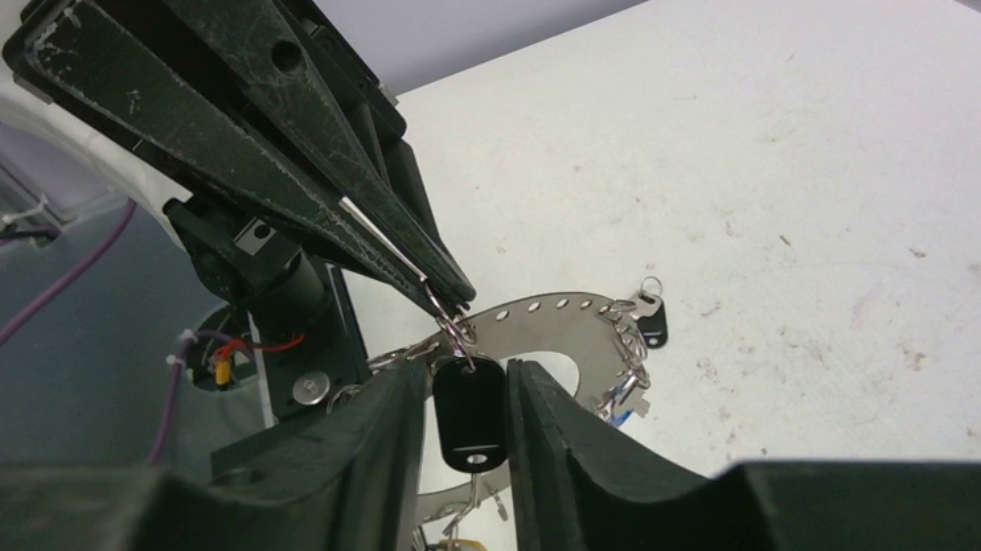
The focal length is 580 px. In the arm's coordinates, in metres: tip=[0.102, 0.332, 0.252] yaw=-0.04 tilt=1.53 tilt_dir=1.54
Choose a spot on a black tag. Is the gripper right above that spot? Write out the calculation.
Black tag: at (470, 391)
Going straight down, the gripper lands at: (480, 406)
Gap right in the image ≈ -0.003 m
Gap up in the image ≈ 0.004 m
Image right, in the arm's axes = (cos(yaw), sin(yaw)) = (cos(-0.04), sin(-0.04)) = (0.999, -0.040)
Image up, in the arm's axes = (-sin(yaw), cos(yaw)) = (0.040, 0.999)
Move = gap right * image right + gap up * image up = -0.003 * (0.999, -0.040) + 0.004 * (0.040, 0.999) = (-0.003, 0.004) m
Target = tip + move = (0.102, 0.332) + (-0.003, 0.004) = (0.099, 0.336) m
Distance to move = sqrt((-0.003)^2 + 0.004^2) = 0.005 m
Lined up (within 0.02 m)? 0.005 < 0.02, so yes
